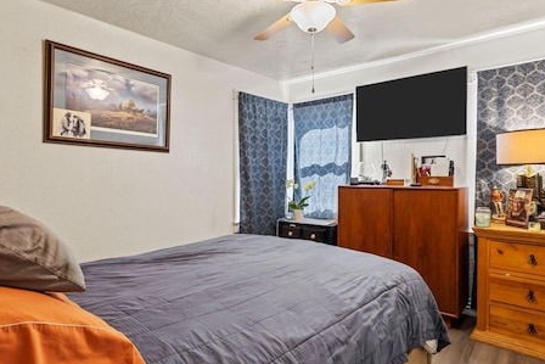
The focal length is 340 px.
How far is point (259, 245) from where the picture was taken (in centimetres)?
236

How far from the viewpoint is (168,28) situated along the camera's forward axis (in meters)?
3.03

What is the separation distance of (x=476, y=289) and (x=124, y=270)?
3.09m

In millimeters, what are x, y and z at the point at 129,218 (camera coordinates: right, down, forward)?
(-1314, 336, 3073)

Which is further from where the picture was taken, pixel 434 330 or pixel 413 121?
pixel 413 121

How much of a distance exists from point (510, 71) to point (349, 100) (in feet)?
5.30

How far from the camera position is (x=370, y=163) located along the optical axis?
4.06 meters

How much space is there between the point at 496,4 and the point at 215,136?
9.15 ft

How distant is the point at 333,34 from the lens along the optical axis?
2.50 m

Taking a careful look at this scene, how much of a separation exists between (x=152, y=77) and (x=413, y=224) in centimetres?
284

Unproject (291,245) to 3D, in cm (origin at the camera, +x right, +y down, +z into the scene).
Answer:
(13, 45, 237)

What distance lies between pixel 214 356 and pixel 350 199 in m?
2.82

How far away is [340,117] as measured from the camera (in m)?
4.28

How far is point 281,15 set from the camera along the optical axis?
2.78 m

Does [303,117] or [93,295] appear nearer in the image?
[93,295]

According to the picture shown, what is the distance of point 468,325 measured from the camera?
307 cm

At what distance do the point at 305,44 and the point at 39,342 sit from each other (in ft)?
11.0

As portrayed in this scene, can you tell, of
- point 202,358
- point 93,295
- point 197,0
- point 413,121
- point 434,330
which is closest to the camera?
point 202,358

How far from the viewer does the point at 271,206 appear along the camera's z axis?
173 inches

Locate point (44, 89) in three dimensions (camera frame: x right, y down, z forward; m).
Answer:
(-1.76, -0.71, 2.57)

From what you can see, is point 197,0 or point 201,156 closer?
point 197,0

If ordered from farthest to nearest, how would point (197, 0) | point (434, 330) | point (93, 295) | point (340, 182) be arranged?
point (340, 182), point (197, 0), point (434, 330), point (93, 295)

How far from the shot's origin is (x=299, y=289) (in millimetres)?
1465
